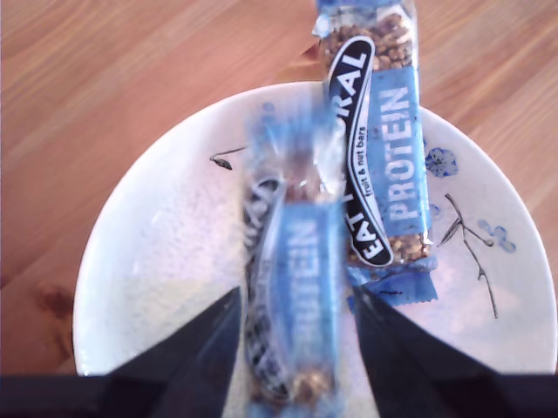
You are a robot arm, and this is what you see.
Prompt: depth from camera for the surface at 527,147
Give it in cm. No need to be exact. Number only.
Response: 21

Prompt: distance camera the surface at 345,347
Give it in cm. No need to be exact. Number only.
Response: 19

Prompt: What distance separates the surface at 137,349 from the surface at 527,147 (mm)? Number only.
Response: 218

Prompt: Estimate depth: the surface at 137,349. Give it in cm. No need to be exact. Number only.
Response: 17

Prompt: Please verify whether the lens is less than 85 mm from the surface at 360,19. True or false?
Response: false

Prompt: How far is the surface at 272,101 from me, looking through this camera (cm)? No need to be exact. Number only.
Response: 18

